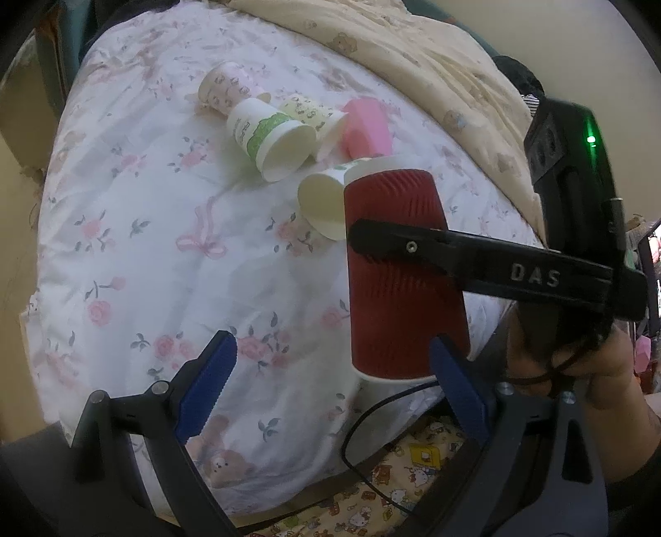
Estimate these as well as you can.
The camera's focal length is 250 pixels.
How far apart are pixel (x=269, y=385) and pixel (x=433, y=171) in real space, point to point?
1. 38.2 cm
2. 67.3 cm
1. 38.2 cm
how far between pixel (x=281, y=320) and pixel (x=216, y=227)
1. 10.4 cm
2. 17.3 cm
1. 10.4 cm
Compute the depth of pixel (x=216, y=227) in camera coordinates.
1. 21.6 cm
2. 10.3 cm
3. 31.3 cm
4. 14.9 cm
1. 21.6 cm
